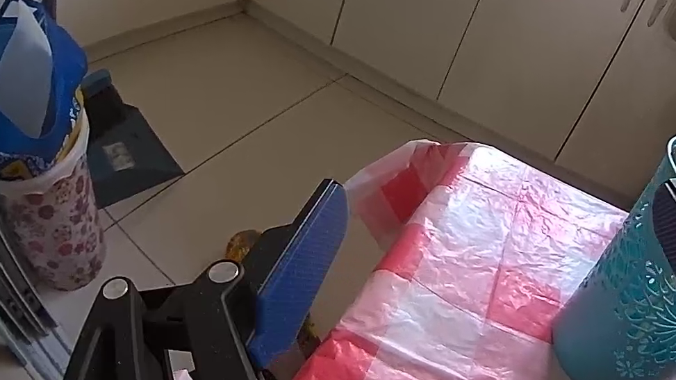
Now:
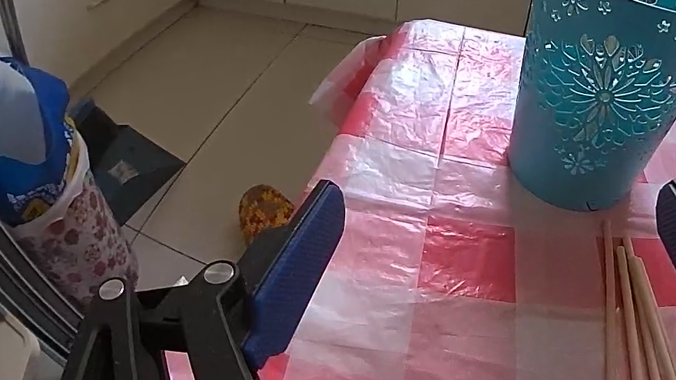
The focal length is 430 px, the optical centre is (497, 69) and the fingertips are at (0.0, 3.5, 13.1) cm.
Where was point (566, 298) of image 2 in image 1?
out of view
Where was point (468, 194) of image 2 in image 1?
[508, 369]
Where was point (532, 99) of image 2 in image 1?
[606, 300]
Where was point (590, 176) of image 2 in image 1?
out of view
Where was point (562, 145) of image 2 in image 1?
[623, 352]
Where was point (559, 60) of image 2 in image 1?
[656, 284]
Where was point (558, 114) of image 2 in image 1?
[633, 327]
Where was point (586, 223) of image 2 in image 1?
out of view
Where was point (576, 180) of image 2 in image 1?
out of view
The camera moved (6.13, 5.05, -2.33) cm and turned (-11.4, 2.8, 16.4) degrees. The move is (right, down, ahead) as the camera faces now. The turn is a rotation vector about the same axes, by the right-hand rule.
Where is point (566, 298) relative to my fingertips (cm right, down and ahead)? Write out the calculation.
Match in image 1: out of view, so can't triangulate
Depth by eye ~ 22.0 cm
Right of the camera ~ 3.9 cm
Down from the camera ~ 13.2 cm
Offset = (right, down, depth) - fingertips = (3.9, 13.2, 22.0) - (0.0, 3.5, 13.1) = (3.9, 9.7, 8.9) cm
Between the fingers? no
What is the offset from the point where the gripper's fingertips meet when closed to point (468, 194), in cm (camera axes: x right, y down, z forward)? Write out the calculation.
Match in image 1: (508, 369)
Lens distortion: too large to triangulate
Depth by eye ~ 27.9 cm
Right of the camera ~ -2.0 cm
Down from the camera ~ 8.4 cm
Offset = (right, down, depth) - fingertips = (-2.0, 8.4, 27.9) - (0.0, 3.5, 13.1) = (-2.0, 4.9, 14.8) cm
Between the fingers? no
